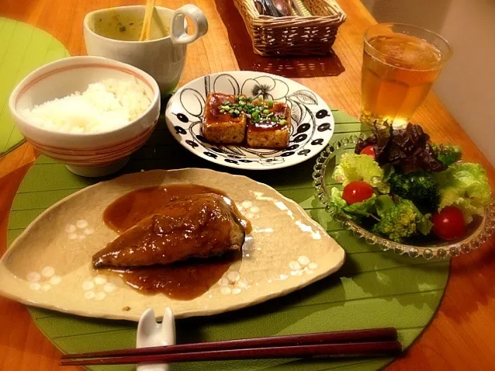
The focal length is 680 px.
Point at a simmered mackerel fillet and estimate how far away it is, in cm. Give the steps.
Position in the image: (177, 234)
Endpoints: (93, 258), (236, 216)
Size in pixels = √((236 - 93)² + (258 - 216)²) = 149 px
Real size ≈ 11.3 cm
Depth = focal length × real size / size in pixels = 680 × 11.3 / 149 = 51.6 cm
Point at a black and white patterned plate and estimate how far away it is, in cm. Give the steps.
Position in the image: (252, 86)
Endpoints: (165, 112), (333, 126)
Size in pixels = √((333 - 165)² + (126 - 112)²) = 169 px
Real size ≈ 16.2 cm
Depth = focal length × real size / size in pixels = 680 × 16.2 / 169 = 65.2 cm
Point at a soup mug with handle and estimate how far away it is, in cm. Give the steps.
Position in the image: (149, 50)
Endpoints: (84, 32), (200, 36)
Size in pixels = √((200 - 84)² + (36 - 32)²) = 116 px
Real size ≈ 11.0 cm
Depth = focal length × real size / size in pixels = 680 × 11.0 / 116 = 64.5 cm
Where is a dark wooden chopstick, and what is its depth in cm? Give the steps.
Position in the image: (253, 355)
Endpoints: (60, 362), (399, 348)
Size in pixels = √((399 - 60)² + (362 - 348)²) = 339 px
Real size ≈ 23.4 cm
Depth = focal length × real size / size in pixels = 680 × 23.4 / 339 = 46.9 cm
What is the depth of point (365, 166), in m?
0.56
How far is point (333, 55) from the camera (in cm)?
80.2
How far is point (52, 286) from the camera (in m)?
0.49
